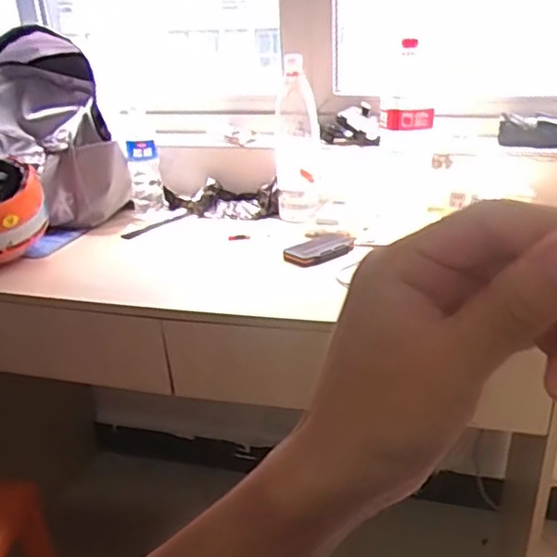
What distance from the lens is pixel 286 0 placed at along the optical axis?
141.2 centimetres

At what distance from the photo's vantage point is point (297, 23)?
1425 mm

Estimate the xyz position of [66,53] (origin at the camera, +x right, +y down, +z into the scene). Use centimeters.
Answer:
(-47.6, -50.1, 153.4)

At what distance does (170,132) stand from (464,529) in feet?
3.80

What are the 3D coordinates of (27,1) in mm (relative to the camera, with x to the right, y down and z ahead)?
(-635, -695, 1749)

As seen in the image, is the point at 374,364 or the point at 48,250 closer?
the point at 374,364

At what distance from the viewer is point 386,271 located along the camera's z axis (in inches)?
8.12

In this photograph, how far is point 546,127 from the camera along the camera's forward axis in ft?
4.12

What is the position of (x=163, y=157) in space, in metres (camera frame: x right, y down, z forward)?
(-0.245, -0.256, 1.425)

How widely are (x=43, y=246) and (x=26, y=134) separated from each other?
0.38 meters

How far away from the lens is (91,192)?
4.315 feet

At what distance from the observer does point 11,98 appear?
4.867 feet

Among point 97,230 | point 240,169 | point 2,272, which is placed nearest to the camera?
point 2,272

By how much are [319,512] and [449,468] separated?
4.700 feet

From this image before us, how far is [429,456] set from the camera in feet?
0.65

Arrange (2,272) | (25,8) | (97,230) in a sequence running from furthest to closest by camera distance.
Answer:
(25,8) → (97,230) → (2,272)

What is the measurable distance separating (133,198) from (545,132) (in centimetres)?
86.7

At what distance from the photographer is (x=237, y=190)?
1502 mm

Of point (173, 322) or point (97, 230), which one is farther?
point (97, 230)

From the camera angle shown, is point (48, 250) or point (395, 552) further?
point (395, 552)

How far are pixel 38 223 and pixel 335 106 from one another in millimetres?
672

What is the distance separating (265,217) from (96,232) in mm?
342

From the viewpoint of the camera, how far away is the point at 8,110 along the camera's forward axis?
4.883 ft
